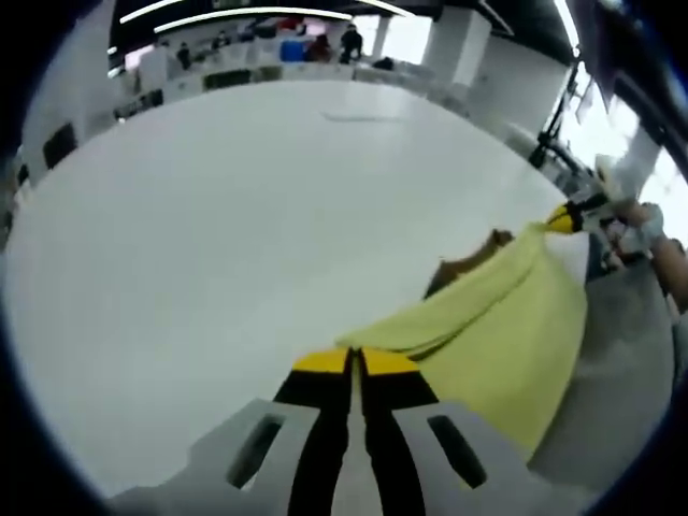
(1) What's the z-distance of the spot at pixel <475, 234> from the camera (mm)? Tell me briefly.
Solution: 259 millimetres or so.
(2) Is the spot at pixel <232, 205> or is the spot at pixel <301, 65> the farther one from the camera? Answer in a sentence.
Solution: The spot at pixel <301, 65> is further away.
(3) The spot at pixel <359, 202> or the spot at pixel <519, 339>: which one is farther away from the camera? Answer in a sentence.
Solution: It would be the spot at pixel <359, 202>.
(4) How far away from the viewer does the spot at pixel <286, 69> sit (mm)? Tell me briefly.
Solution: About 1572 millimetres from the camera.
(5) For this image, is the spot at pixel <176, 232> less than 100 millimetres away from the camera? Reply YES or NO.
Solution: NO.
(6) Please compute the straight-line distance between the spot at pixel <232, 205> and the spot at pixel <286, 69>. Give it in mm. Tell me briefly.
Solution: ~2211 millimetres
